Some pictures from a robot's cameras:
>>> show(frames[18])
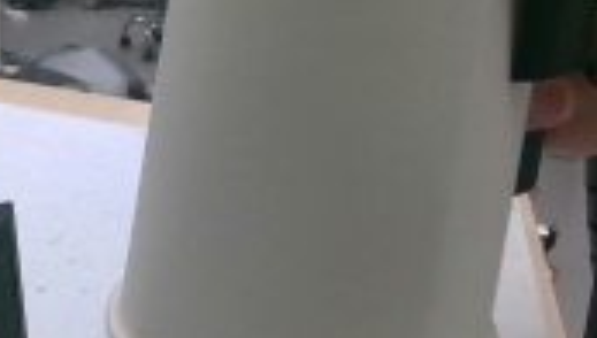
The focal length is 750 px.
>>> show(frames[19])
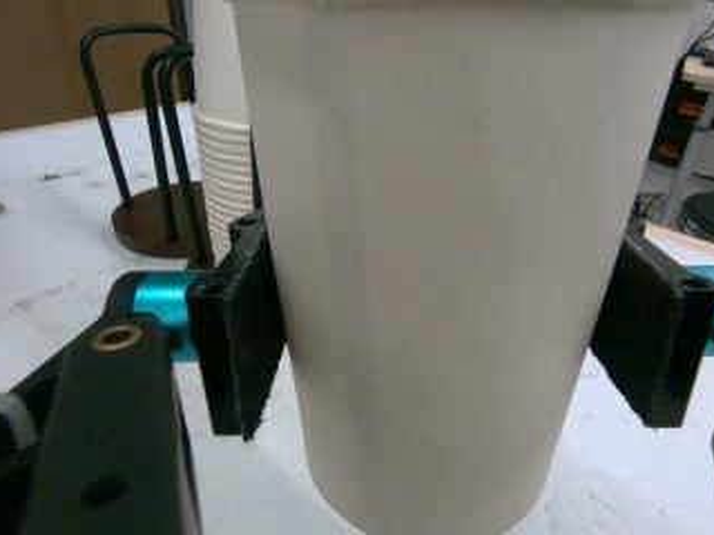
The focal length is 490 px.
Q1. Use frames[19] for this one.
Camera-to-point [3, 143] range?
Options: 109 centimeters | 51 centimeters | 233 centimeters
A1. 51 centimeters

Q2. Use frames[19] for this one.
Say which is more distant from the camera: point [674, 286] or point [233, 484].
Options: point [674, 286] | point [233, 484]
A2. point [233, 484]

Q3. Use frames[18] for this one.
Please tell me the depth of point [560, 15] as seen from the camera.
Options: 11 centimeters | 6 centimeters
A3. 11 centimeters

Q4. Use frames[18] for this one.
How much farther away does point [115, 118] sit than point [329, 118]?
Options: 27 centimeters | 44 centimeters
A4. 44 centimeters

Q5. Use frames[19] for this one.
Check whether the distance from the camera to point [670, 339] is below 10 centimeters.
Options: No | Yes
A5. Yes

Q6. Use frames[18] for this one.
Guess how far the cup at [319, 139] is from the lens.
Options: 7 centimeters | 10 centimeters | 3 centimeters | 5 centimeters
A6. 10 centimeters

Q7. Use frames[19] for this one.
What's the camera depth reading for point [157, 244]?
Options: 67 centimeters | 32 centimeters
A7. 32 centimeters

